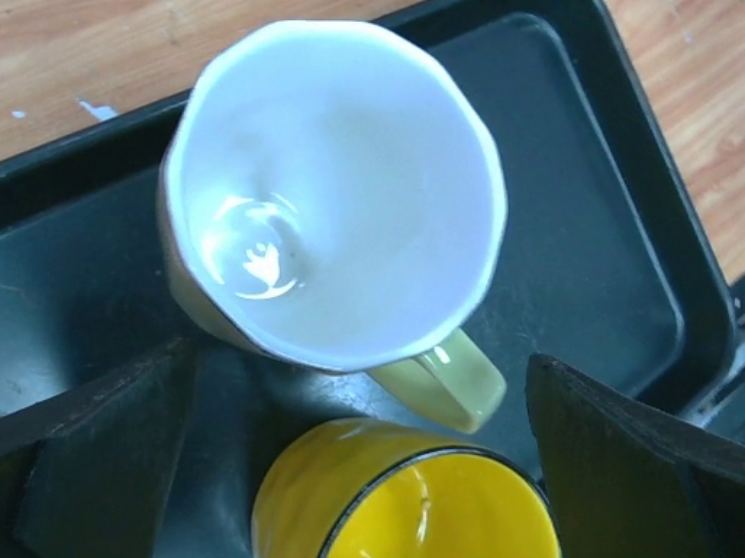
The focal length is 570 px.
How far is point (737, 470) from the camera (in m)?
0.07
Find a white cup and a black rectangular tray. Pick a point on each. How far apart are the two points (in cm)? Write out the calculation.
White cup: pixel (370, 168), depth: about 15.9 cm
Black rectangular tray: pixel (28, 281), depth: about 19.9 cm
Difference across the image: about 12.5 cm
Depth difference = 19.9 - 15.9 = 4.0 cm
Distance = sqrt(difference across the image^2 + depth difference^2) = sqrt(12.5^2 + 4.0^2) = 13.1 cm
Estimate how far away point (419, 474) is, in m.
0.24
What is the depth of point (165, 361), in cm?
12.8
